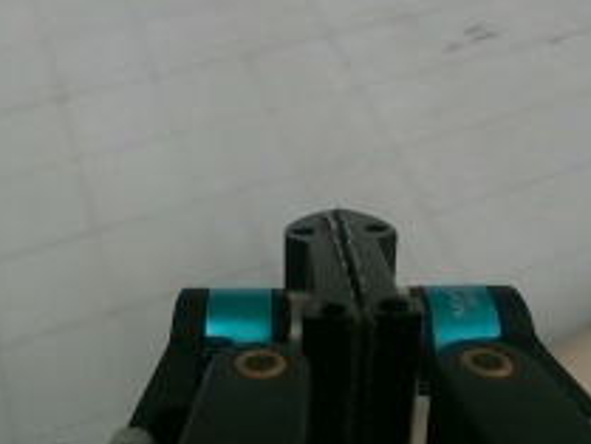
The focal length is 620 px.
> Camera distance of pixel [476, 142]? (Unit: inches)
Estimated at 6.0 in.
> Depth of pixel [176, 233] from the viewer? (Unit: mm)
Around 133 mm.
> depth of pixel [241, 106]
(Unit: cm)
That's 15.2 cm.
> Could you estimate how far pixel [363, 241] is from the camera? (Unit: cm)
That's 8.7 cm.
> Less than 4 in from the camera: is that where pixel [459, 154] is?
no
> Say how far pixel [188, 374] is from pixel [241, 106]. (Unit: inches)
Around 3.6 in, point to point.
